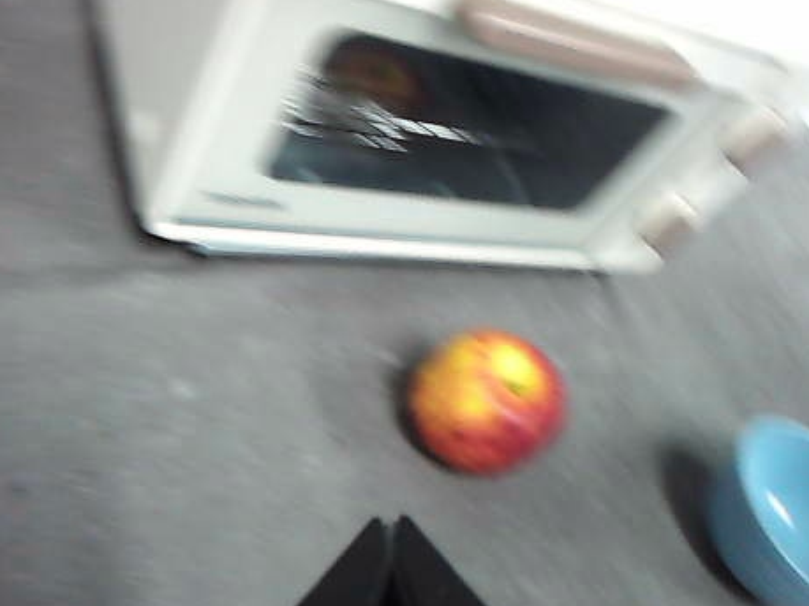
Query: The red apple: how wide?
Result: About 7.9 cm
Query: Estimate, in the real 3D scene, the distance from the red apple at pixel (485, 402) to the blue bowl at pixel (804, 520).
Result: About 26.6 cm
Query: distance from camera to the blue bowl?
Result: About 51.6 cm
